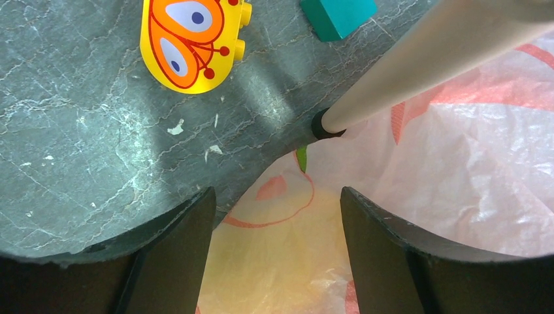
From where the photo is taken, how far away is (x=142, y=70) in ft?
0.47

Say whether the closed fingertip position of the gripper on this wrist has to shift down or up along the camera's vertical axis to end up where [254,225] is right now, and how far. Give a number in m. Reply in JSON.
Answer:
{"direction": "down", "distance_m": 0.019}

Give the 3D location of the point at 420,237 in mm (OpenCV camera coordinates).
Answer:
(40, 23, 82)

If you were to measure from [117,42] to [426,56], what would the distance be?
14.2 centimetres

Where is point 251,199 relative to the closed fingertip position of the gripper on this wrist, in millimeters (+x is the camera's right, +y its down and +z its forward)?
(-16, 7, 23)

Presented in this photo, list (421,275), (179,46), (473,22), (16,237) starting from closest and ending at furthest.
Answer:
1. (473,22)
2. (421,275)
3. (179,46)
4. (16,237)

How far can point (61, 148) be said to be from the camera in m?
0.14

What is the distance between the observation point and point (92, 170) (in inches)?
6.03

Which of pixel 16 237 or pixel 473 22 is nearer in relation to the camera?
pixel 473 22

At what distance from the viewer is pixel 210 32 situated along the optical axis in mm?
119

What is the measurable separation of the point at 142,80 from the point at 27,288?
0.12m

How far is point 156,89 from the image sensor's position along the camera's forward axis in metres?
0.15

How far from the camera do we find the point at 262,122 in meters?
0.17

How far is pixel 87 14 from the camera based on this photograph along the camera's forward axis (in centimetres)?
13.0

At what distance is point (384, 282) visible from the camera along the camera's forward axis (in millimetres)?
88

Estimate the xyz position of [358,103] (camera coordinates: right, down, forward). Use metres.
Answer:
(0.027, -0.019, 0.099)

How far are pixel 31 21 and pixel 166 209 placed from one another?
11.2 centimetres

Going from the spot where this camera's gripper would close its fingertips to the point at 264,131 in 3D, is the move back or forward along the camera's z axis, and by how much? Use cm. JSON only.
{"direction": "forward", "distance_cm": 2.5}

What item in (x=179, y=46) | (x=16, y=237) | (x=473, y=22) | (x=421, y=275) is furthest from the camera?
(x=16, y=237)

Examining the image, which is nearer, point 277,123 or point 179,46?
point 179,46

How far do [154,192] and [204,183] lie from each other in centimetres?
2.9

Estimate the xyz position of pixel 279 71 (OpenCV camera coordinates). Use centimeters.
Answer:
(-0.1, -5.1, 16.5)

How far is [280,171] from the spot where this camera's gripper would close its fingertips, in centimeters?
2.8

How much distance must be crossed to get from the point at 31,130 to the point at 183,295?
11.6 cm

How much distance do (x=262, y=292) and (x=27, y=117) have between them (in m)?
0.15

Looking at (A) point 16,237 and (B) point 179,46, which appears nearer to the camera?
(B) point 179,46

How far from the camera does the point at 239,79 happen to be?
0.16 m
